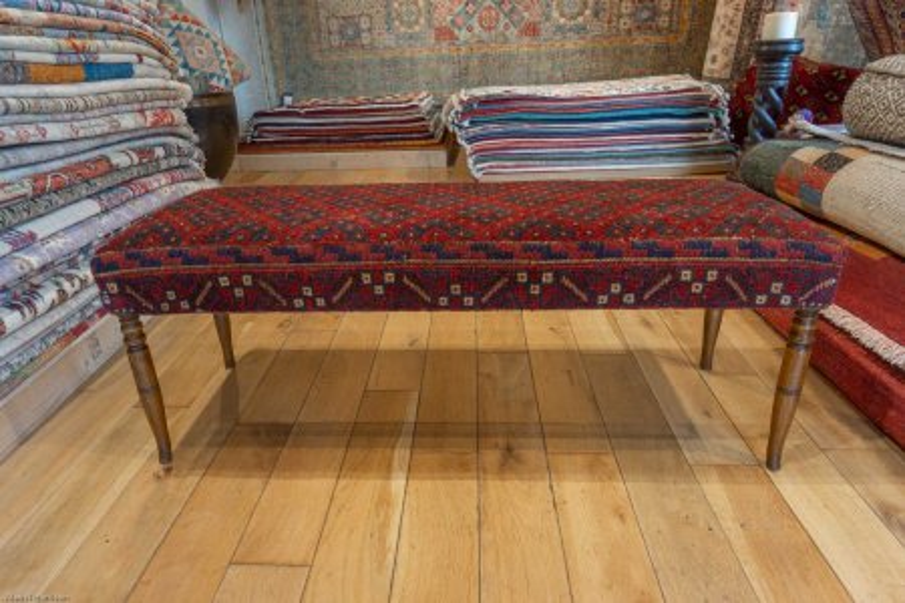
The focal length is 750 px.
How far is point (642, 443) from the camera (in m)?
1.324
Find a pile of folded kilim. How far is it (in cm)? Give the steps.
Location: (594, 129)
Edges: (453, 129), (727, 127)
Size in pixels = √((727 - 453)² + (129 - 127)²) = 274 px
Physical size ≈ 93.6 cm
Depth = focal length · physical size / size in pixels = 750 · 93.6 / 274 = 256.2 cm
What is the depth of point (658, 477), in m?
1.242
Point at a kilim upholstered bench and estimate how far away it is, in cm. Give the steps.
Location: (473, 260)
Edges: (93, 266), (841, 254)
Size in pixels = √((841 - 93)² + (266 - 254)²) = 748 px
Physical size ≈ 113.3 cm
Depth = focal length · physical size / size in pixels = 750 · 113.3 / 748 = 113.6 cm
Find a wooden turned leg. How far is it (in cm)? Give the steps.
Location: (791, 382)
Edges: (771, 469), (807, 310)
Size in pixels = √((807 - 771)² + (469 - 310)²) = 163 px
Physical size ≈ 25.2 cm
Depth = focal length · physical size / size in pixels = 750 · 25.2 / 163 = 116.0 cm
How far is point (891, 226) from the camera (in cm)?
156.2
